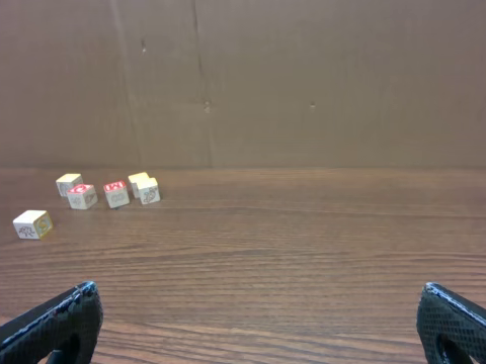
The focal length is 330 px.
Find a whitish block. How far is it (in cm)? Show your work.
Location: (33, 223)
Opposite edges: (32, 210), (32, 238)
Span in pixels = 238 - 210 = 28 px
Actual span ≈ 3.8 cm
Distance = focal length × actual span / span in pixels = 330 × 3.8 / 28 = 44.8 cm
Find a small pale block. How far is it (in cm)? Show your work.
Location: (70, 180)
Opposite edges: (59, 189), (79, 174)
Span in pixels = √((79 - 59)² + (189 - 174)²) = 25 px
Actual span ≈ 4.0 cm
Distance = focal length × actual span / span in pixels = 330 × 4.0 / 25 = 52.8 cm
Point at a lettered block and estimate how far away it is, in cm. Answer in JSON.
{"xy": [114, 188], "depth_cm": 51.7}
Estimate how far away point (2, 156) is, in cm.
71.2
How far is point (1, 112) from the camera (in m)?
0.664
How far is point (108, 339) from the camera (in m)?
0.301
